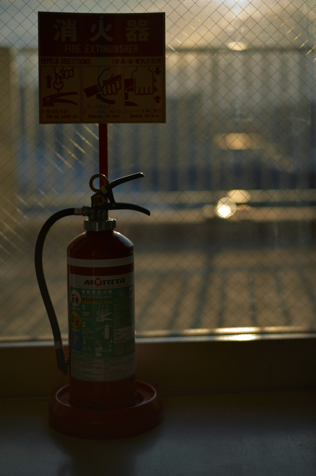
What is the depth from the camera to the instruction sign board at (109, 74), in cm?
211.9
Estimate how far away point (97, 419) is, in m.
2.01
